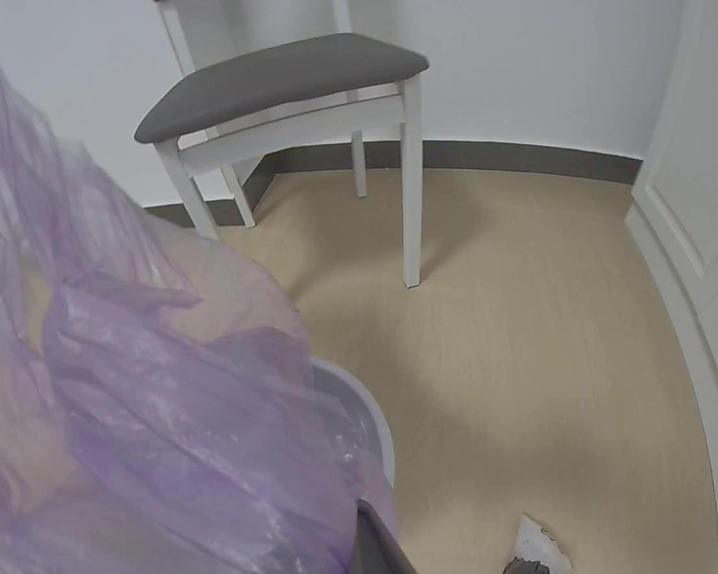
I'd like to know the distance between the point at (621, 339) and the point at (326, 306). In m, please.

Roughly 0.607 m.

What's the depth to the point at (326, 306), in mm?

Roughly 700 mm.

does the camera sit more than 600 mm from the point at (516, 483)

No.

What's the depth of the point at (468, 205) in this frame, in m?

Roughly 0.886 m.

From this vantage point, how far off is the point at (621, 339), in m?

Roughly 0.570 m.

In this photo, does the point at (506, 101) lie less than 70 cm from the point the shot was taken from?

No.

